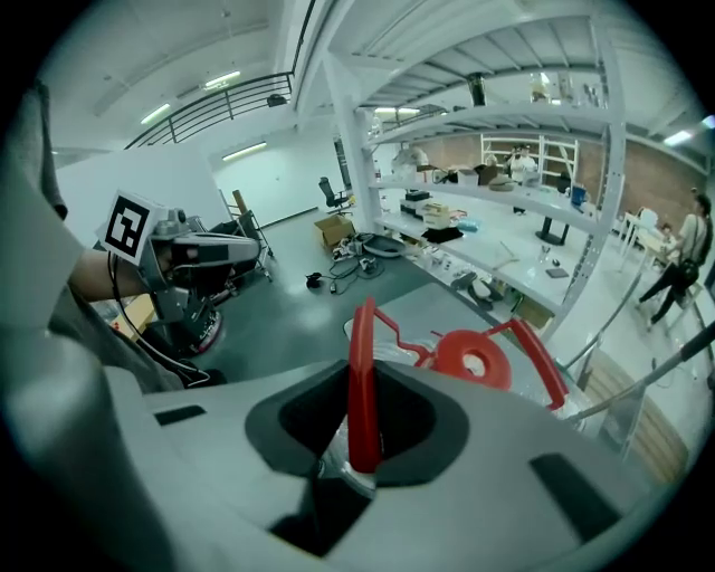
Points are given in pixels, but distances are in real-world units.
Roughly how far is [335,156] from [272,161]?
1938 millimetres

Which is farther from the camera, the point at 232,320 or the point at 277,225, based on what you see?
the point at 277,225

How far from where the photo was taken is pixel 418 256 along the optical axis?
5.711ft

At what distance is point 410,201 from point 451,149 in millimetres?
5586

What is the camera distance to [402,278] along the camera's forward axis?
55.80 inches

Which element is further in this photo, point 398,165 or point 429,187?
point 398,165

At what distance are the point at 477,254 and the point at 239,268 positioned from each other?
7.531ft

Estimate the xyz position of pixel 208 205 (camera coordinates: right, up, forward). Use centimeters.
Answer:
(-222.1, 109.3, 186.6)

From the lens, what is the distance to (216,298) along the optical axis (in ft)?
5.591

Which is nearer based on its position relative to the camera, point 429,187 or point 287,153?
point 429,187

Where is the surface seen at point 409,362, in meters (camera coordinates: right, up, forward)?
(0.214, -0.355, 0.657)

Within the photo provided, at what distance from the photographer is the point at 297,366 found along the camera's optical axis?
94.6 cm

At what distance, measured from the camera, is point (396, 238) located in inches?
90.86

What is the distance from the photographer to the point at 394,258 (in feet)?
5.602

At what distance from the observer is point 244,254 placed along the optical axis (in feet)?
0.591

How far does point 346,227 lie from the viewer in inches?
82.06

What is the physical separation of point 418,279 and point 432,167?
39.52 inches
